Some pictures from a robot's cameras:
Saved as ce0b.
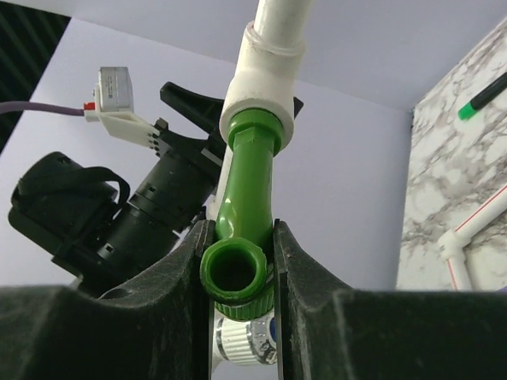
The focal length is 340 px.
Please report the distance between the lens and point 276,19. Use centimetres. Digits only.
15.5
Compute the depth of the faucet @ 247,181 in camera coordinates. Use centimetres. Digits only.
13.3
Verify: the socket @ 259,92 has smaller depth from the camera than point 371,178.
Yes.
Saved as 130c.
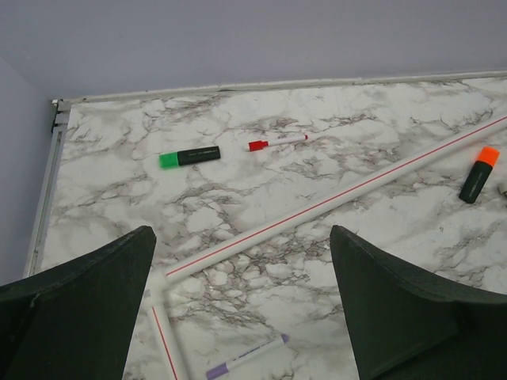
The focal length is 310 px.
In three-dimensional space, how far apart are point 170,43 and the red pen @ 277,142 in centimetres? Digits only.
24.3
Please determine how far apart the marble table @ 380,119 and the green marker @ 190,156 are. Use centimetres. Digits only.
34.8
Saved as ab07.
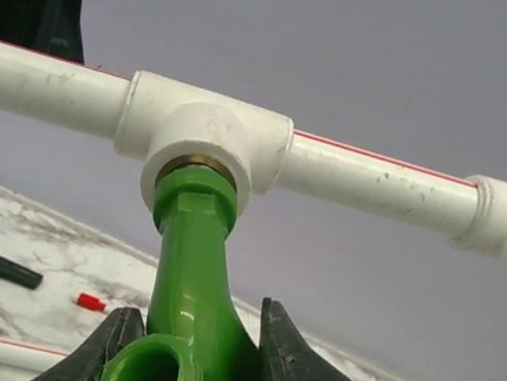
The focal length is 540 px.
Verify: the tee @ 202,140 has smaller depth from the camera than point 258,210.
Yes.
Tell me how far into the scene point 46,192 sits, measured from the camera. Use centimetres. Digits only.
76.8
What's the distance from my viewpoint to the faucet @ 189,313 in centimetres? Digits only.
12.6
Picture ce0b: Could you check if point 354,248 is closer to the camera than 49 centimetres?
No.
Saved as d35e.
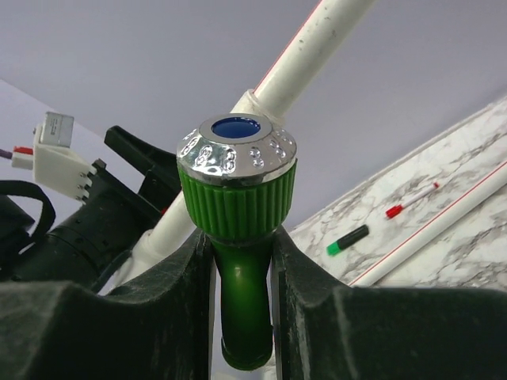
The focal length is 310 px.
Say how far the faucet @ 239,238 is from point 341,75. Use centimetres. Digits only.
55.4
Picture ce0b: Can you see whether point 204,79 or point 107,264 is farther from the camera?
point 204,79
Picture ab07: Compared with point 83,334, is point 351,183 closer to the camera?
Yes.
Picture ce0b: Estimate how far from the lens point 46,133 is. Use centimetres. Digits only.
77.0
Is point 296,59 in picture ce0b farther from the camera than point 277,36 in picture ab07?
No.
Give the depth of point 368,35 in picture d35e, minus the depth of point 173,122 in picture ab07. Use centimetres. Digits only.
32.4
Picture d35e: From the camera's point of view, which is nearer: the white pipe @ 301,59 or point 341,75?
white pipe @ 301,59
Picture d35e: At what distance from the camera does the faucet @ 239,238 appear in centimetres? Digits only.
10.3
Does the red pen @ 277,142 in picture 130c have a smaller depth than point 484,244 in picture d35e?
No.
